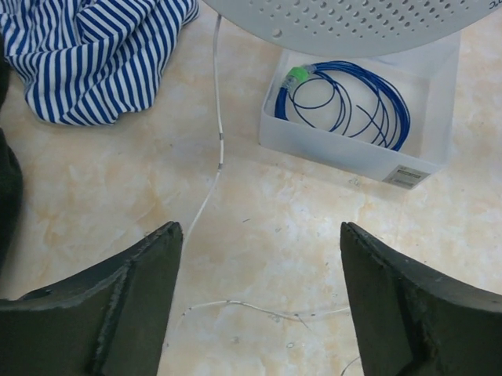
Query: What's the camera's distance to the striped cloth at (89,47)?
Result: 12.9 inches
Query: How far do I shift left or right to line up with the striped cloth?
Result: 6.6 inches to the left
